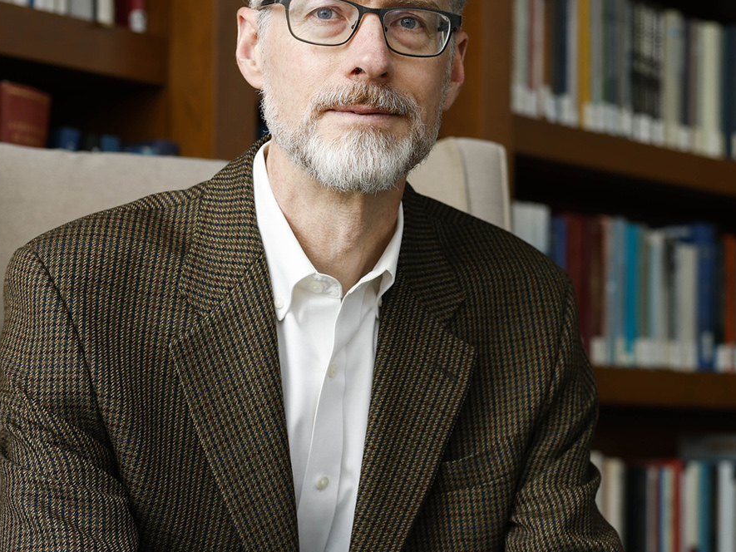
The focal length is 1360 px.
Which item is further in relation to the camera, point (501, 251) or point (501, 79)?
point (501, 79)

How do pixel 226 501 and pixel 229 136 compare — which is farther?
pixel 229 136

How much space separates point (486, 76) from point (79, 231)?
38.3 inches

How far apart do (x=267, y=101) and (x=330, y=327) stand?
235 mm

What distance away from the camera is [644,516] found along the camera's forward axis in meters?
2.31

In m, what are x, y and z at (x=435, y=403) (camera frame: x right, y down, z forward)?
(0.06, 0.12, 1.29)

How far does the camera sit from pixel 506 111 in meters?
2.12

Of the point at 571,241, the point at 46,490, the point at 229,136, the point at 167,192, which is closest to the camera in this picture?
the point at 46,490

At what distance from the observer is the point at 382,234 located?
1.37 m

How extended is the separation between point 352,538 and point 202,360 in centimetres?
21

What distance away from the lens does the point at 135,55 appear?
1.98m

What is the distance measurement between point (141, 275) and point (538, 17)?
3.93ft

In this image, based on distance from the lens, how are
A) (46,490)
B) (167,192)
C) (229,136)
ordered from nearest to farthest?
(46,490)
(167,192)
(229,136)

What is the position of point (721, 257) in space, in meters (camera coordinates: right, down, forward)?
(0.67, -0.04, 2.54)

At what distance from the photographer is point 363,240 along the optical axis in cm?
134

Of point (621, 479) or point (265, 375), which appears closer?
point (265, 375)

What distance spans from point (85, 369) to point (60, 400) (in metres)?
0.03

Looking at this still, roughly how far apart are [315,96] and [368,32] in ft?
0.26

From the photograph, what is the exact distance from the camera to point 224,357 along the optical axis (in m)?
1.25

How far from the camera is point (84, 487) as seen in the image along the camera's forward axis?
1.15 meters

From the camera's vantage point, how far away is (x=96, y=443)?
119 cm

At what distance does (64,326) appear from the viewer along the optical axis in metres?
1.21

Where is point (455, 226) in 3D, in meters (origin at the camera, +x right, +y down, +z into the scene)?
(0.09, -0.05, 1.47)
